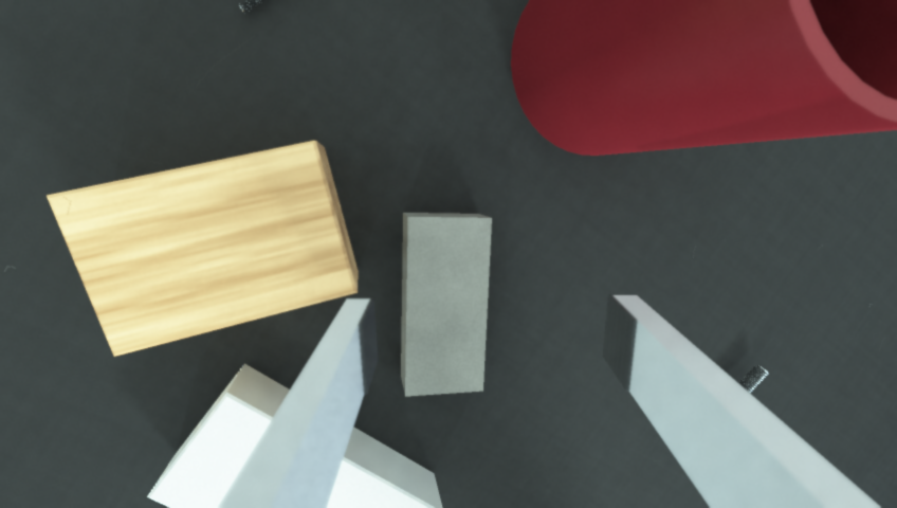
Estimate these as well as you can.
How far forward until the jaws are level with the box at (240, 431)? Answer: Around 0.010m forward.
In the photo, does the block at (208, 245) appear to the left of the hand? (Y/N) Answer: Y.
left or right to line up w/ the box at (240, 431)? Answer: From what I can see, left.
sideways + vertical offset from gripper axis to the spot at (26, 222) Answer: 0.142m to the left and 0.023m up, roughly.
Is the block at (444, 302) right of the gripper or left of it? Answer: Easy: left.
